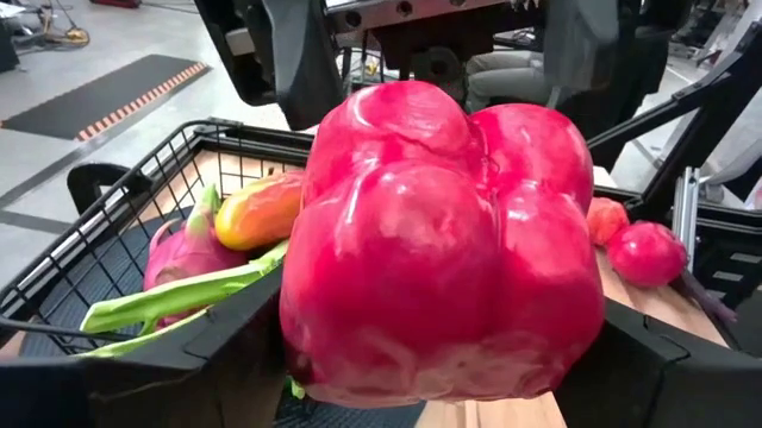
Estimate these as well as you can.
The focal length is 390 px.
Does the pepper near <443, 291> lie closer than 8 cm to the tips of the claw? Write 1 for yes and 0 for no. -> 1
